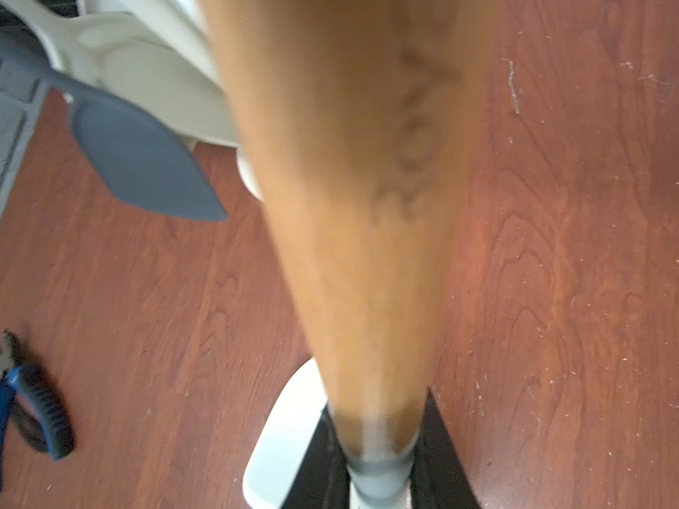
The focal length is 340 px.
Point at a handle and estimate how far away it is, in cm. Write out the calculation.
Location: (27, 378)
Endpoints: (20, 366), (69, 452)
Span in the image = sqrt((69 - 20)^2 + (452 - 366)^2) = 99 px
Physical span: about 10.4 cm
Distance = focal length * physical span / span in the image = 340 * 10.4 / 99 = 35.7 cm
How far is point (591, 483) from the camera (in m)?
0.247
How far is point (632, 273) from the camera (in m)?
0.268
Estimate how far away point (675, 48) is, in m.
0.297
